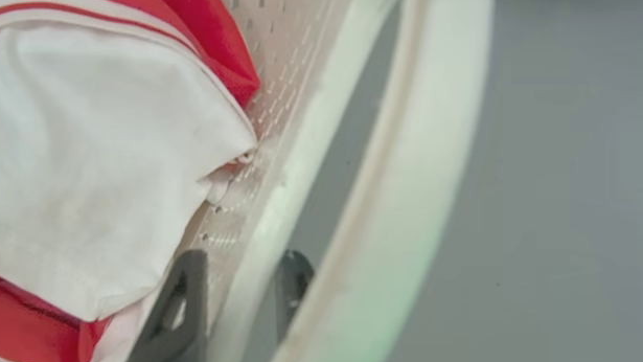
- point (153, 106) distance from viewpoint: 22.0 cm.
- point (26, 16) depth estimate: 20.9 cm.
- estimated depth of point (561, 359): 33.1 cm.
